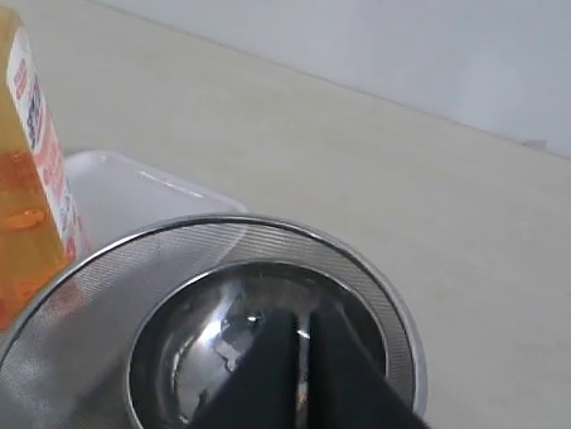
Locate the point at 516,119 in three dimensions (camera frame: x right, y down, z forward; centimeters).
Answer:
(22.2, -9.2, 58.7)

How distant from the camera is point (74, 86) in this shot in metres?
0.709

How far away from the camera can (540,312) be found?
1.464ft

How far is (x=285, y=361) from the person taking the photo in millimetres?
94

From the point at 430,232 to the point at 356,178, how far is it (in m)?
0.093

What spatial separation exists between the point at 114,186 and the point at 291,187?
0.154 m

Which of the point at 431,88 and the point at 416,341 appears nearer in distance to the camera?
the point at 416,341

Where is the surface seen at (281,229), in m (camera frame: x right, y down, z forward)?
(-0.002, 0.009, 0.387)

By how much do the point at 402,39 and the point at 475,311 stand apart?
11.42 inches

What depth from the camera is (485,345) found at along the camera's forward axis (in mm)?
425

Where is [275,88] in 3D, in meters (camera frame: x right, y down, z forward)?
(-0.012, -0.143, 0.704)

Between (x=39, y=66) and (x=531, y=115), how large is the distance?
550 mm

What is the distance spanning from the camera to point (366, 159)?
0.595 metres

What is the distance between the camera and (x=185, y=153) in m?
0.603

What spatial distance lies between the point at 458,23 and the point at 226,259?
0.330m

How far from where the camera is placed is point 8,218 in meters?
0.377

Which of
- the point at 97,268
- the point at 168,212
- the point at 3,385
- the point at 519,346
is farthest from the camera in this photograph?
the point at 168,212

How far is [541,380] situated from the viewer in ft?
1.323

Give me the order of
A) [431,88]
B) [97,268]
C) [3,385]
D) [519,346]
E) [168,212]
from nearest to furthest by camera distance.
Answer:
1. [3,385]
2. [97,268]
3. [519,346]
4. [168,212]
5. [431,88]

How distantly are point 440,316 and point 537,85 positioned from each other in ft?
0.821

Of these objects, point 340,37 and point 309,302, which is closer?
point 309,302

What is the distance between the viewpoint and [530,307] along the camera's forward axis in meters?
0.451
